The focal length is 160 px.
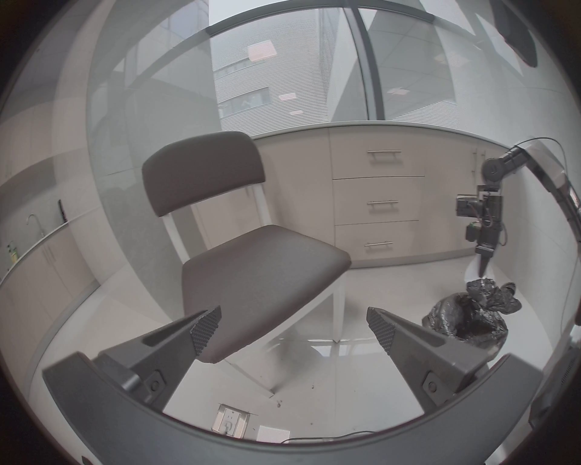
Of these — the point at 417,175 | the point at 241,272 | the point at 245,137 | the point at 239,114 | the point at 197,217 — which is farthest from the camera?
the point at 239,114

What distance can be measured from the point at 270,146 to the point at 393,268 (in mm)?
963

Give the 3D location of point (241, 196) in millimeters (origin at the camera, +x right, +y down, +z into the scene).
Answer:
(-242, -180, 753)

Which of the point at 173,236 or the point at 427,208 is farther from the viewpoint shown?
the point at 427,208

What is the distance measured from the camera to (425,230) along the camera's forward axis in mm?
677

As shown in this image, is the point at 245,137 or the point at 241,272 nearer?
the point at 241,272

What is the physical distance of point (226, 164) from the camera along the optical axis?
462mm

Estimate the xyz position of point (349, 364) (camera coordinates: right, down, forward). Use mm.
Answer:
(221, 492, 449)

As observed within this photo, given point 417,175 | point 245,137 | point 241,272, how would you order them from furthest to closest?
point 417,175 → point 245,137 → point 241,272

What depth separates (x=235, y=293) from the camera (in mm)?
290

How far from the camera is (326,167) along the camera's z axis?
2.081 ft

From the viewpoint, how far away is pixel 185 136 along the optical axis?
2.434 ft

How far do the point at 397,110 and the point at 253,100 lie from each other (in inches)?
42.71

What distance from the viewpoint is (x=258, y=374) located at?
46.2 centimetres

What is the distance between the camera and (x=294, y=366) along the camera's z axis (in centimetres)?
48.2

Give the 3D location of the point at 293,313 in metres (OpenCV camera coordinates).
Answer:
(0.005, 0.144, 0.259)

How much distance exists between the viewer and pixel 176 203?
1.304 ft

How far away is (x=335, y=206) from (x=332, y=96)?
896 mm

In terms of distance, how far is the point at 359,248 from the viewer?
2.602 ft

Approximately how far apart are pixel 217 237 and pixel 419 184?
3.671 feet

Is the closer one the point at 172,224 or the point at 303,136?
the point at 172,224

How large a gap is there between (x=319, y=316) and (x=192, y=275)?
576 millimetres

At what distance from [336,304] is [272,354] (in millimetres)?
368
